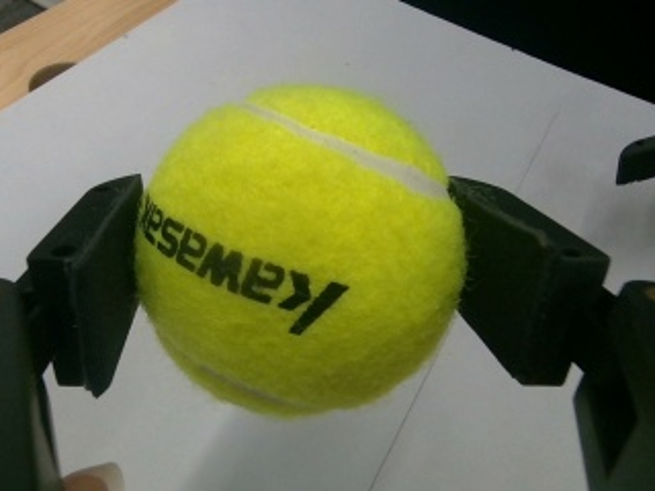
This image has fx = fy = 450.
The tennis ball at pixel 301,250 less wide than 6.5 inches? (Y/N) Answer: Y
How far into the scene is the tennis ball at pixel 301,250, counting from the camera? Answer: Depth: 7.9 centimetres.
